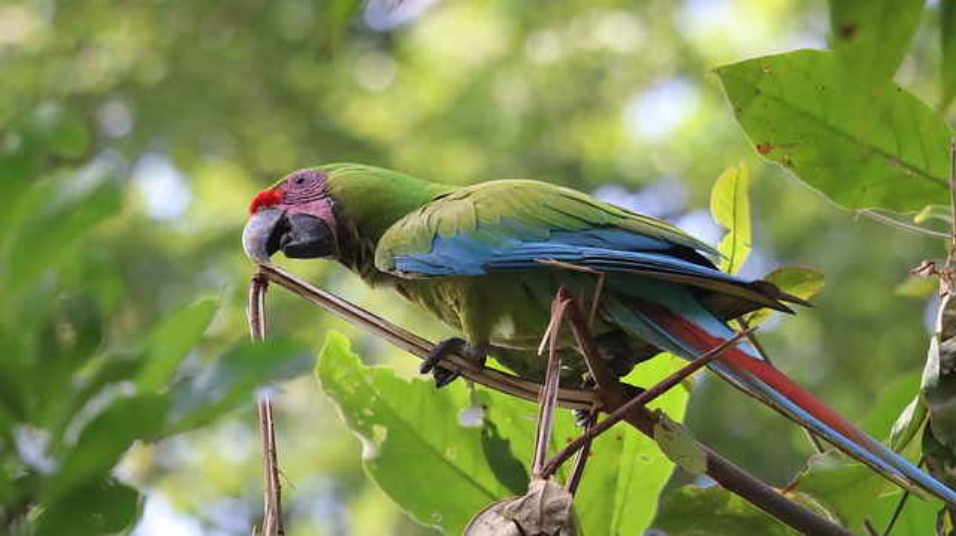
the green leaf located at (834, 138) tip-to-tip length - 0.25 metres
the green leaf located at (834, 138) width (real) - 0.10 metres
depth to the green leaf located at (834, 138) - 1.70 metres
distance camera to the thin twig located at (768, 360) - 1.61 metres
